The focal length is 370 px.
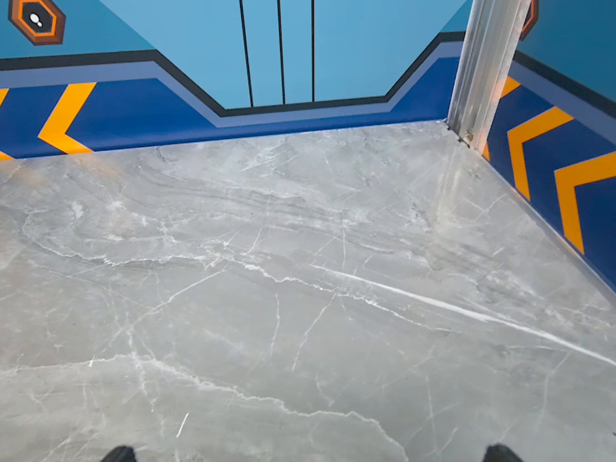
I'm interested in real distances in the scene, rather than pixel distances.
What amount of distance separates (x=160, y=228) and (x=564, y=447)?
298mm

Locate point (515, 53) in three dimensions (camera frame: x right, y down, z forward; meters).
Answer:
(0.224, -0.177, 0.404)

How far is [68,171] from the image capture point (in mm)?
373

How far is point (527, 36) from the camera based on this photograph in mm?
387

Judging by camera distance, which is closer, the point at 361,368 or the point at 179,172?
the point at 361,368

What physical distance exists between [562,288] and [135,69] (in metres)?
0.430

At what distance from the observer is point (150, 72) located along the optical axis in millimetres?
404

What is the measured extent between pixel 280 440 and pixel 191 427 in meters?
0.047

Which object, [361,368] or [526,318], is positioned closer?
[361,368]

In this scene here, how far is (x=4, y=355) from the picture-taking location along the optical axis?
8.75 inches

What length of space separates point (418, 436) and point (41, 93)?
0.455m

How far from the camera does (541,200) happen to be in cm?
38.9

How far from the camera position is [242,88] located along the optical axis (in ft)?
1.407

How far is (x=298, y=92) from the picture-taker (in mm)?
441

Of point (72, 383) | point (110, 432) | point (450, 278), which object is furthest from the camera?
point (450, 278)

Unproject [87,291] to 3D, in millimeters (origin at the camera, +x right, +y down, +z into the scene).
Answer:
(-151, 40, 259)

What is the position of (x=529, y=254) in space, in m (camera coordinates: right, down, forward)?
(0.168, 0.017, 0.277)

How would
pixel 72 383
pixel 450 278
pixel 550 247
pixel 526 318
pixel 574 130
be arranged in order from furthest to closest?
pixel 574 130, pixel 550 247, pixel 450 278, pixel 526 318, pixel 72 383

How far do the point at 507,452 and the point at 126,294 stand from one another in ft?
0.800

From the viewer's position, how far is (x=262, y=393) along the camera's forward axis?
0.662ft

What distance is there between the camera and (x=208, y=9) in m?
0.381

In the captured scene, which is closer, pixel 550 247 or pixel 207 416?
pixel 207 416

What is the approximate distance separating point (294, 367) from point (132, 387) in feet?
0.297
